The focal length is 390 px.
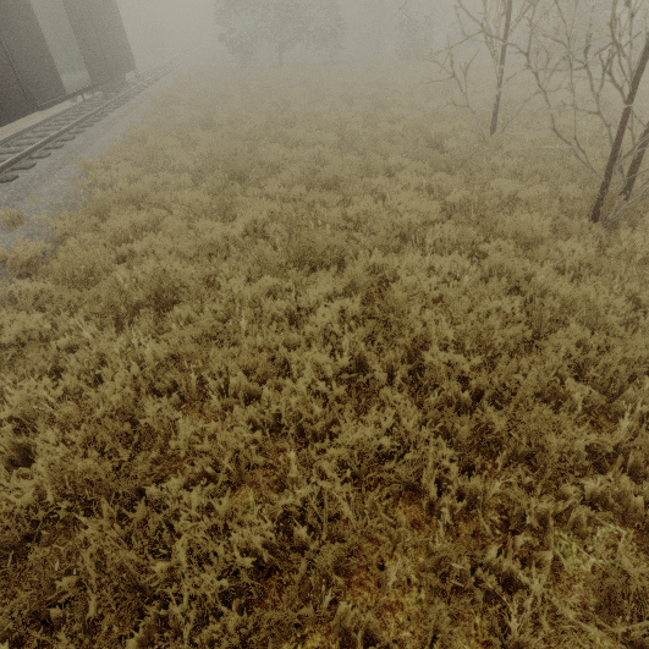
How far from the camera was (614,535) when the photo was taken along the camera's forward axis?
302 centimetres

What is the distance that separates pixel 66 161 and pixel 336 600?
40.6 ft

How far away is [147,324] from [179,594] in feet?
9.60

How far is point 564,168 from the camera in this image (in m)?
8.44

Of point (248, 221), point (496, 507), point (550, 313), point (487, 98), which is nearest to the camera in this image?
point (496, 507)

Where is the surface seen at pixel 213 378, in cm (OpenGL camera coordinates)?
(-123, -58, -440)

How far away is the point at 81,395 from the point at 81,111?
18.0 meters

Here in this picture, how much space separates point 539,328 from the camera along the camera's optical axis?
14.8 feet

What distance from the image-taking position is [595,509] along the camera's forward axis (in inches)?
125

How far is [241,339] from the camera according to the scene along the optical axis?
4732 mm

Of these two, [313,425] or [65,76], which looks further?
[65,76]

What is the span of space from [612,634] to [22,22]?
50.5 ft

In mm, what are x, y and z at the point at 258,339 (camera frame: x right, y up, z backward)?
(-756, -156, -4526)

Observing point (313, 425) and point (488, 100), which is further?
point (488, 100)

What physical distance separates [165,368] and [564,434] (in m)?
3.99

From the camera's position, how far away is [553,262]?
5.51 meters

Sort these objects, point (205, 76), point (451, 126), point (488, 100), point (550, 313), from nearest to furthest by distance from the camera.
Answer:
point (550, 313)
point (451, 126)
point (488, 100)
point (205, 76)

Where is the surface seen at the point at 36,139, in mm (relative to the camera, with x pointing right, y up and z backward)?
(-9482, 6097, -12586)

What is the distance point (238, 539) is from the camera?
287 centimetres

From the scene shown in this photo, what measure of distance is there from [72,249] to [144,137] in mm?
7878

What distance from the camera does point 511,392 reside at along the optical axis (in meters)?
3.86

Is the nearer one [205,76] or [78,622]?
[78,622]
